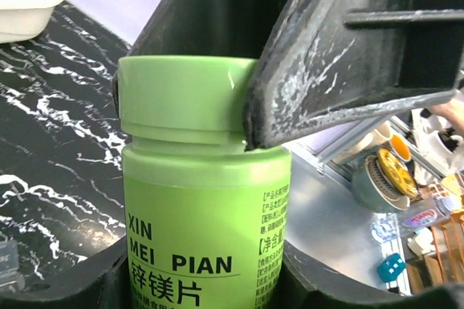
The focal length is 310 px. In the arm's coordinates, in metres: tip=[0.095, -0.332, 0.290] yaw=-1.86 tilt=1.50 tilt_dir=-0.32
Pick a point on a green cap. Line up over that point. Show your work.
Green cap: pixel (177, 99)
Spot straight below the gripper: (204, 231)
Offset right in the image ≈ -0.049 m
Offset up in the image ≈ -0.018 m, after correcting for the viewing angle (in raw pixels, the point is above the landing spot)
Image right, in the arm's axes = (cos(yaw), sin(yaw)) = (cos(-1.86), sin(-1.86)) = (-0.285, -0.958)
Image up, in the arm's axes = (-sin(yaw), cos(yaw)) = (0.958, -0.285)
Move = offset right × image right + offset up × image up = -0.049 × (-0.285, -0.958) + (-0.018) × (0.958, -0.285) = (-0.003, 0.052) m
Goal = tip + move = (0.095, -0.332) + (-0.003, 0.052) = (0.092, -0.280) m
Length of the move = √((-0.003)² + 0.052²) = 0.052 m
Lined up before the move (within 0.02 m)? 0.052 ≥ 0.02, so no
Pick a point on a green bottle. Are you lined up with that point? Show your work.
Green bottle: pixel (205, 200)
Spot straight below the gripper: (204, 231)
Offset right in the image ≈ -0.035 m
Offset up in the image ≈ -0.032 m, after correcting for the viewing angle (in raw pixels, the point is above the landing spot)
Image right, in the arm's axes = (cos(yaw), sin(yaw)) = (cos(-1.86), sin(-1.86)) = (-0.285, -0.958)
Image up, in the arm's axes = (-sin(yaw), cos(yaw)) = (0.958, -0.285)
Move = offset right × image right + offset up × image up = -0.035 × (-0.285, -0.958) + (-0.032) × (0.958, -0.285) = (-0.021, 0.043) m
Goal = tip + move = (0.095, -0.332) + (-0.021, 0.043) = (0.074, -0.289) m
Length of the move = √((-0.021)² + 0.043²) = 0.048 m
Lined up (within 0.02 m)? 0.048 ≥ 0.02, so no
